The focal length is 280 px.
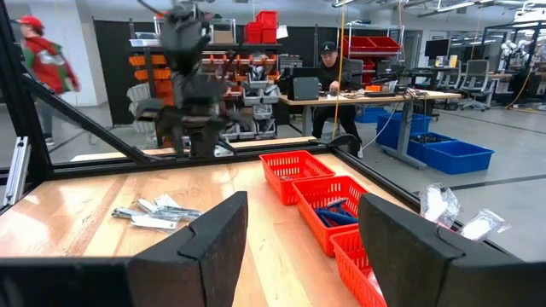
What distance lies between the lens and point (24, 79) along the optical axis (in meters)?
0.56

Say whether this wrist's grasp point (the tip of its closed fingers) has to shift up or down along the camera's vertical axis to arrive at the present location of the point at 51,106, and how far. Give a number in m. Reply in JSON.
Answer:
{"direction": "up", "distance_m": 0.123}

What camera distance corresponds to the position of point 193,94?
465 mm

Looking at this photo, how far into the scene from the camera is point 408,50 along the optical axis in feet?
16.79

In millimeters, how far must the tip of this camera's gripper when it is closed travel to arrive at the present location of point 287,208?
405

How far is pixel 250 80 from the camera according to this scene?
2.22 metres

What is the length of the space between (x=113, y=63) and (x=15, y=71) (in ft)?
11.24

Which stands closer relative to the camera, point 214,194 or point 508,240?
point 214,194

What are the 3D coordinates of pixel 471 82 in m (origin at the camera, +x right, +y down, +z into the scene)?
(3.563, -1.316, 4.941)

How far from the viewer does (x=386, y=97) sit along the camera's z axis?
2533 mm

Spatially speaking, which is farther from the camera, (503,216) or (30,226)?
(503,216)

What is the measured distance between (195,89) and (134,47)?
2365 millimetres

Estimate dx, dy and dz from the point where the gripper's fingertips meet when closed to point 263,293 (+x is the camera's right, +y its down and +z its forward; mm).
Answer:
(-24, 145, 213)

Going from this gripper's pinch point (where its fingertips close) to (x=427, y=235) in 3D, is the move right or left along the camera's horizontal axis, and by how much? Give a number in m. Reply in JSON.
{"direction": "right", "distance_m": 0.027}

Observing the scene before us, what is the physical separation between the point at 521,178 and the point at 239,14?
14.400 feet

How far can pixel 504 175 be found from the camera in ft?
8.64

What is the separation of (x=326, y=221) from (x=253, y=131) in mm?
1963

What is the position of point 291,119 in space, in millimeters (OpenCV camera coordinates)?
(223, -473, 3727)

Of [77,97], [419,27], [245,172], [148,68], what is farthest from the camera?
[419,27]

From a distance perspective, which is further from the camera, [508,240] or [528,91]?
[528,91]

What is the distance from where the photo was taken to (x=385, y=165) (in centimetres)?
296.9

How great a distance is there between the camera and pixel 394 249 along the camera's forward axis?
0.255ft

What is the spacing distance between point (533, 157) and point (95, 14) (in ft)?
20.27

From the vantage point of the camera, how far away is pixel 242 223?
0.09 meters

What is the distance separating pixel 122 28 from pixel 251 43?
2.21 meters

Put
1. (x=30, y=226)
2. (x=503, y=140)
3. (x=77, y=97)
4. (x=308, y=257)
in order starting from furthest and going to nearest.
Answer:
(x=77, y=97) → (x=503, y=140) → (x=30, y=226) → (x=308, y=257)

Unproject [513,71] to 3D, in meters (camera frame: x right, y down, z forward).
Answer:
(4.265, -1.497, 4.875)
